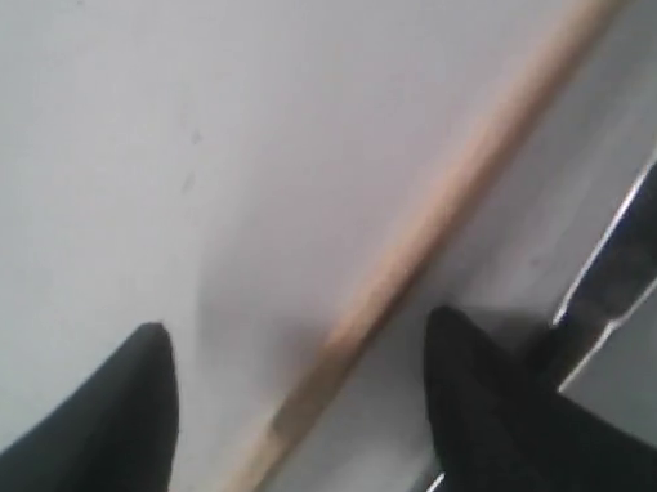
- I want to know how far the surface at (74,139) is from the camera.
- 13.0 centimeters
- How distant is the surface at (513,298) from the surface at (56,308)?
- 9.9 centimeters
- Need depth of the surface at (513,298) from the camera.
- 12.5 centimeters
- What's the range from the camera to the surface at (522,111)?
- 11.5 centimeters
